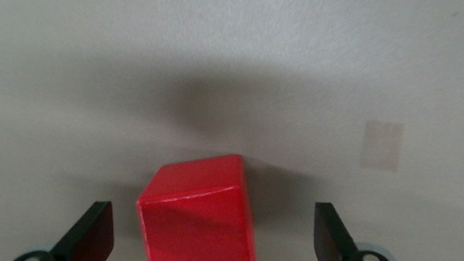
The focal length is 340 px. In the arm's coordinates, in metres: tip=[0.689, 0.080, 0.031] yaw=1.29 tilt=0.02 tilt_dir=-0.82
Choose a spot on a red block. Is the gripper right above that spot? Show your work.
Red block: pixel (193, 207)
Where the gripper would land: (214, 210)
Offset right in the picture ~ -0.010 m
Offset up in the picture ~ 0.001 m
Picture right, in the arm's axes = (cos(yaw), sin(yaw)) = (cos(1.29), sin(1.29)) = (0.277, 0.961)
Picture up, in the arm's axes = (-sin(yaw), cos(yaw)) = (-0.961, 0.277)
Move = offset right * picture right + offset up * picture up = -0.010 * (0.277, 0.961) + 0.001 * (-0.961, 0.277) = (-0.004, -0.009) m
Target = tip + move = (0.689, 0.080) + (-0.004, -0.009) = (0.685, 0.071) m
Distance to move = sqrt((-0.004)**2 + (-0.009)**2) = 0.010 m
Lined up (within 0.02 m)? 0.010 < 0.02, so yes
